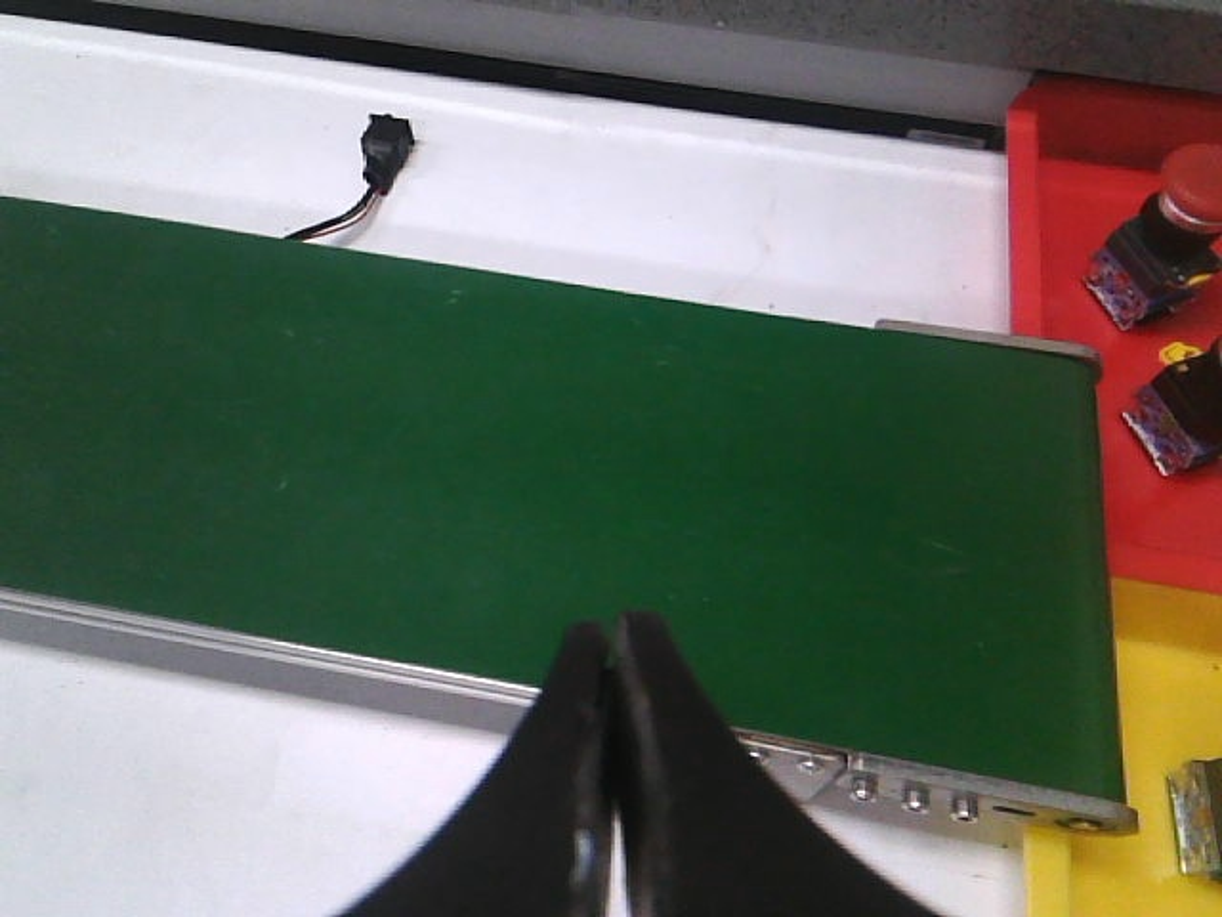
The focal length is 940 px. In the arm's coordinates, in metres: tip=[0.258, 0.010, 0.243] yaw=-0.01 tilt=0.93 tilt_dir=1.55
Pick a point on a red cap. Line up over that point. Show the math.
Red cap: at (1194, 167)
Spot straight below the gripper: (624, 882)
Offset right in the picture ≈ 0.224 m
Offset up in the picture ≈ 0.242 m
Picture right, in the arm's axes = (cos(yaw), sin(yaw)) = (cos(-0.01), sin(-0.01)) = (1.000, -0.010)
Picture up, in the arm's axes = (-sin(yaw), cos(yaw)) = (0.010, 1.000)
Move = offset right × picture right + offset up × picture up = 0.224 × (1.000, -0.010) + 0.242 × (0.010, 1.000) = (0.226, 0.240) m
New position = tip + move = (0.258, 0.010) + (0.226, 0.240) = (0.484, 0.250) m
Distance to move = √(0.226² + 0.240²) = 0.330 m
Lined up before the move (within 0.02 m)? 0.330 ≥ 0.02, so no
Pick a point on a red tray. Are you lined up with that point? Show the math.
Red tray: at (1093, 142)
Spot straight below the gripper: (624, 882)
Offset right in the picture ≈ 0.233 m
Offset up in the picture ≈ 0.323 m
Picture right, in the arm's axes = (cos(yaw), sin(yaw)) = (cos(-0.01), sin(-0.01)) = (1.000, -0.010)
Picture up, in the arm's axes = (-sin(yaw), cos(yaw)) = (0.010, 1.000)
Move = offset right × picture right + offset up × picture up = 0.233 × (1.000, -0.010) + 0.323 × (0.010, 1.000) = (0.236, 0.321) m
New position = tip + move = (0.258, 0.010) + (0.236, 0.321) = (0.494, 0.331) m
Distance to move = √(0.236² + 0.321²) = 0.398 m
Lined up (within 0.02 m)? 0.398 ≥ 0.02, so no
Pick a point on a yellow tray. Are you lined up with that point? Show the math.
Yellow tray: at (1169, 629)
Spot straight below the gripper: (624, 882)
Offset right in the picture ≈ 0.198 m
Offset up in the picture ≈ 0.087 m
Picture right, in the arm's axes = (cos(yaw), sin(yaw)) = (cos(-0.01), sin(-0.01)) = (1.000, -0.010)
Picture up, in the arm's axes = (-sin(yaw), cos(yaw)) = (0.010, 1.000)
Move = offset right × picture right + offset up × picture up = 0.198 × (1.000, -0.010) + 0.087 × (0.010, 1.000) = (0.199, 0.085) m
New position = tip + move = (0.258, 0.010) + (0.199, 0.085) = (0.457, 0.095) m
Distance to move = √(0.199² + 0.085²) = 0.216 m
Lined up (within 0.02 m)? 0.216 ≥ 0.02, so no
